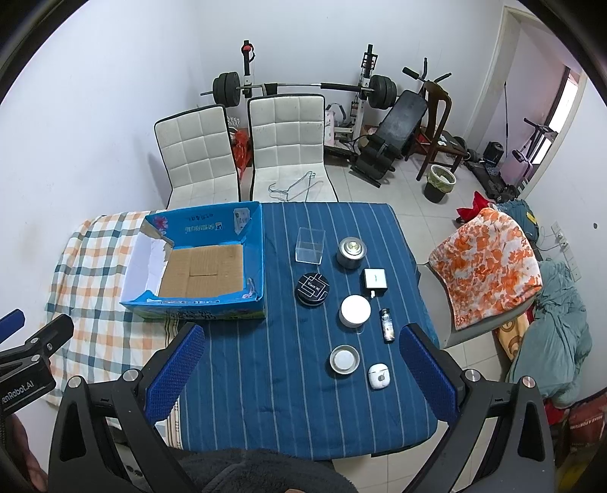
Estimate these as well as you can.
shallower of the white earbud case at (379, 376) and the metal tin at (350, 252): the white earbud case
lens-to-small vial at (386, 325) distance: 50cm
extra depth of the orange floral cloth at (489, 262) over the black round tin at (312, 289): 11cm
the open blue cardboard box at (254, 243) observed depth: 53cm
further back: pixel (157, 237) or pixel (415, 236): pixel (415, 236)
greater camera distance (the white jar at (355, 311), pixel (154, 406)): the white jar at (355, 311)
